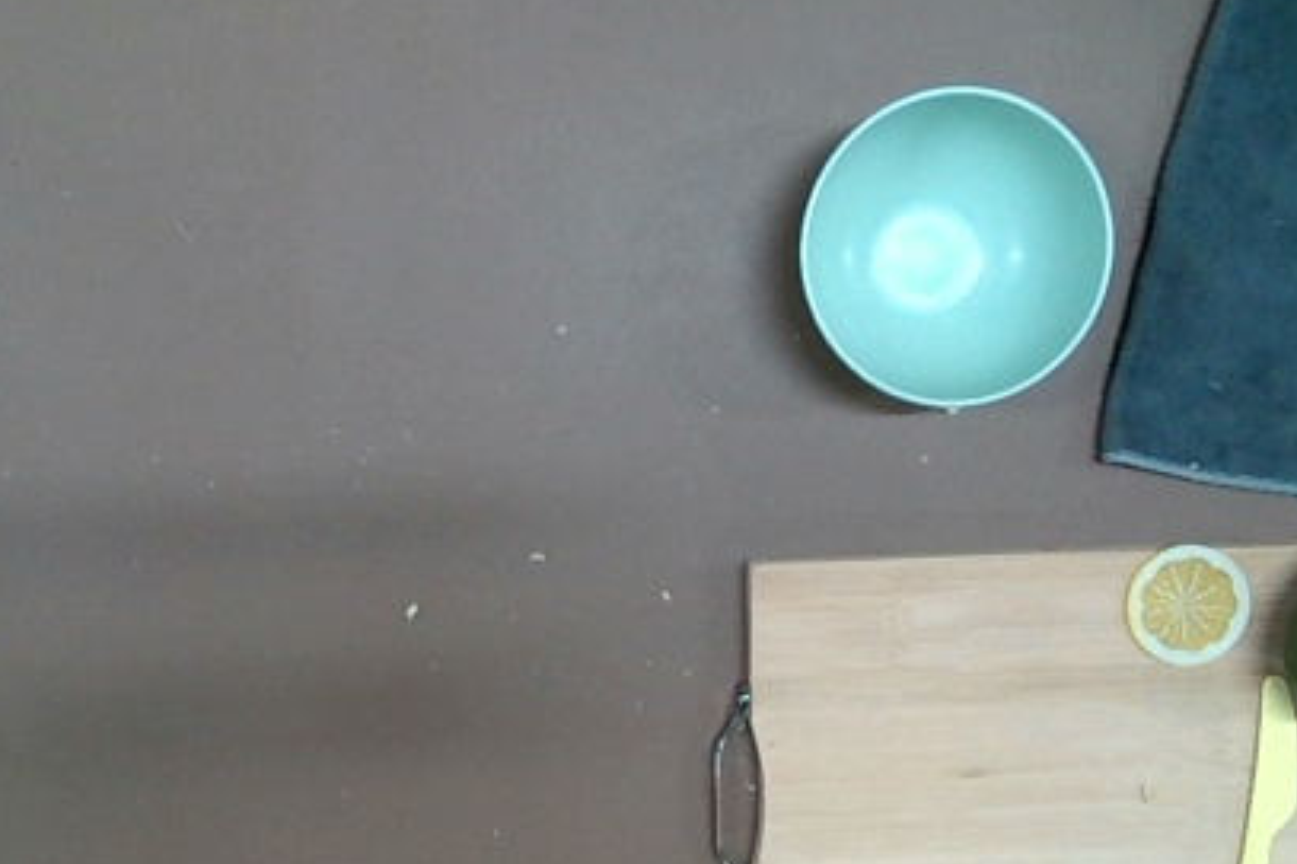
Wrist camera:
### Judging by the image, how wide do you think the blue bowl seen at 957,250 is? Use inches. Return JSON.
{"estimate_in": 5.2}

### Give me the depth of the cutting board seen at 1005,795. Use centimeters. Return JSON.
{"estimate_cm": 59.6}

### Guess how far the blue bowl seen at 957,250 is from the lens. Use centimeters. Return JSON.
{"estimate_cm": 55.8}

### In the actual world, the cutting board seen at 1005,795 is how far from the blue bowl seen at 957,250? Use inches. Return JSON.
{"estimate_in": 10.3}

